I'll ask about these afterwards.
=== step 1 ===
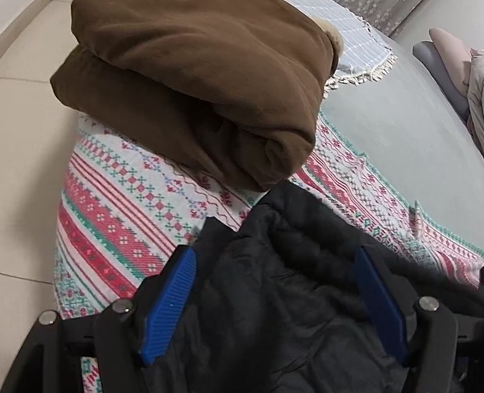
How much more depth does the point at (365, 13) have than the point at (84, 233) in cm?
185.6 centimetres

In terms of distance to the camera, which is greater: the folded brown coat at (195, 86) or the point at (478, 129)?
the point at (478, 129)

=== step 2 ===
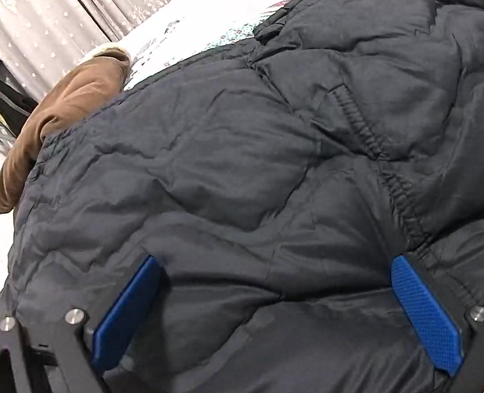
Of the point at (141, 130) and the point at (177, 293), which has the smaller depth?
the point at (177, 293)

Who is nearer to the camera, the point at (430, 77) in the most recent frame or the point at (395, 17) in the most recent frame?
the point at (430, 77) in the most recent frame

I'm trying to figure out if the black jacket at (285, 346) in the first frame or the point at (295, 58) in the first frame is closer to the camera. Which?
the black jacket at (285, 346) in the first frame

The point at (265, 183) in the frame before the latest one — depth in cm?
23.8 centimetres

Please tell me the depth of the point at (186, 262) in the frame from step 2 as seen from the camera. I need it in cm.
12.2 centimetres

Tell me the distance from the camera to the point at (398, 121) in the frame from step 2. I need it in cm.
11.7 centimetres

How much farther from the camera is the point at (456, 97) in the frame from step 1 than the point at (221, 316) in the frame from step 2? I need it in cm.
107.1 centimetres

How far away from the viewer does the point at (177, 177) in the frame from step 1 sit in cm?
23.2 centimetres

